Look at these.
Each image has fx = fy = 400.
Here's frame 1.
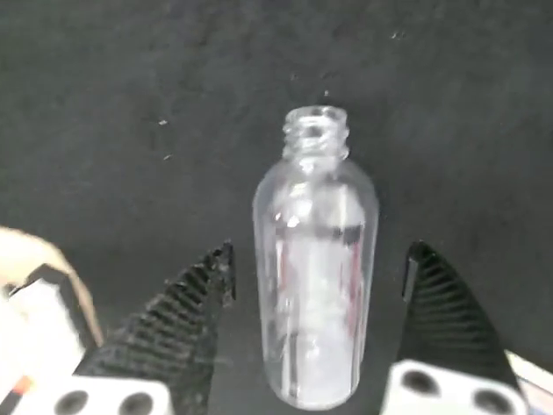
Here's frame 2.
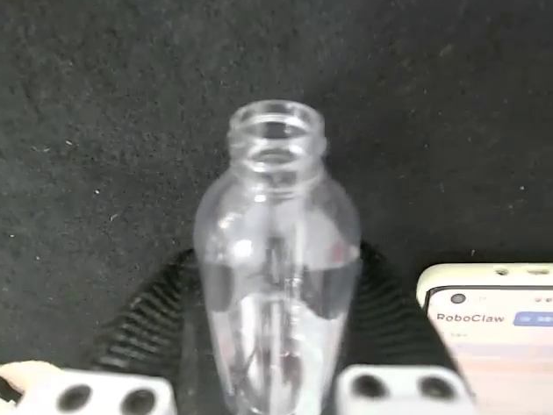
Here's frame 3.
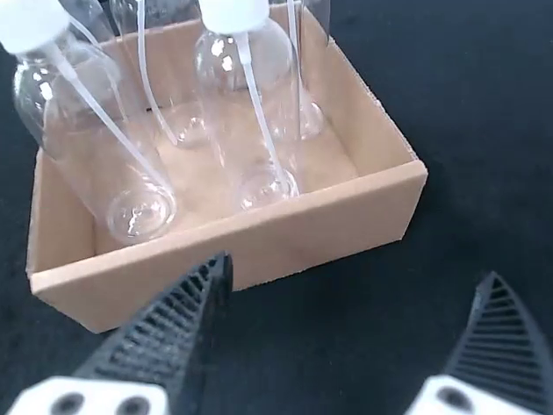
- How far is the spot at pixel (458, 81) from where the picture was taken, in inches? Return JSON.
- {"result_in": 9.6}
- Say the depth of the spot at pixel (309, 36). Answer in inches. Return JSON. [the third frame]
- {"result_in": 8.5}
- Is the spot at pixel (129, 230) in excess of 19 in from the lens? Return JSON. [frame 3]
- {"result": false}
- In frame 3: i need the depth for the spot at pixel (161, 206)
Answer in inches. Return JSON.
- {"result_in": 8.1}
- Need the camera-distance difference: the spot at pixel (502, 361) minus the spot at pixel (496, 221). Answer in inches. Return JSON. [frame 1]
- {"result_in": -2.8}
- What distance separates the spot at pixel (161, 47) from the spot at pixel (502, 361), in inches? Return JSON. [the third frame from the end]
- {"result_in": 5.2}
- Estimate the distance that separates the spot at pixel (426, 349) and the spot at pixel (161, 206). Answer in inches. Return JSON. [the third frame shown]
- {"result_in": 5.5}
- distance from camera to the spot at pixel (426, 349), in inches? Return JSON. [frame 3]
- {"result_in": 6.5}
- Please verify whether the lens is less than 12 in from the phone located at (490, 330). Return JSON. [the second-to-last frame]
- {"result": true}
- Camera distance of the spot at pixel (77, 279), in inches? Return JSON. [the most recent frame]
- {"result_in": 5.6}
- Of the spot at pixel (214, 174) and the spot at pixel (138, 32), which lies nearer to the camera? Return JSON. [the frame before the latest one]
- {"result": "spot at pixel (138, 32)"}
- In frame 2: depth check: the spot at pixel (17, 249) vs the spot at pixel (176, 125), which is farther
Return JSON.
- {"result": "spot at pixel (17, 249)"}
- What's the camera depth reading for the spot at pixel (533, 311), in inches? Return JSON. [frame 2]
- {"result_in": 5.7}
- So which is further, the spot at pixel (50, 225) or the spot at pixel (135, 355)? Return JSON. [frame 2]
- {"result": "spot at pixel (50, 225)"}
